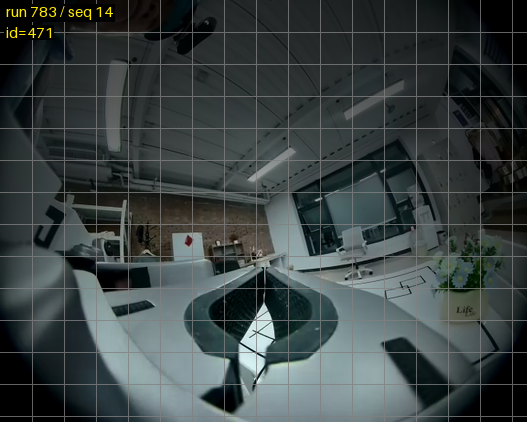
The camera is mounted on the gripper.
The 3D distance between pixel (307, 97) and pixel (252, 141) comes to 1.16 metres.
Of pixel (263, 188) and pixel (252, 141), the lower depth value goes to pixel (252, 141).
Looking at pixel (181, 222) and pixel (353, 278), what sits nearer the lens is pixel (353, 278).
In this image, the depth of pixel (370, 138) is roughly 2.29 metres.
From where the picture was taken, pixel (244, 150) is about 2.30 metres away.
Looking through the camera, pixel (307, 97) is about 1.43 metres away.
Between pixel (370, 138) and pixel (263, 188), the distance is 3.00 metres.
